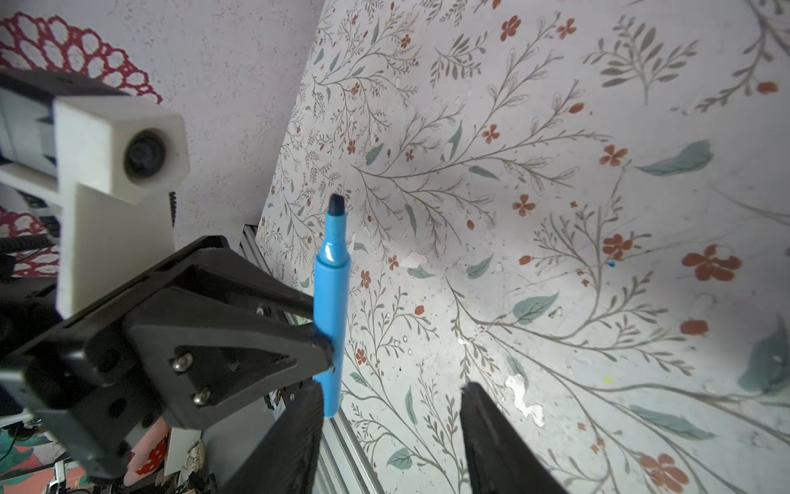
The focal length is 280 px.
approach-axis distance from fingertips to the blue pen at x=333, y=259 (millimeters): 32
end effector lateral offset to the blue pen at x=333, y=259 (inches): 0.9 left
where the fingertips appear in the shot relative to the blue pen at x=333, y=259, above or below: below
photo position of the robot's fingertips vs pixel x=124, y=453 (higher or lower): higher
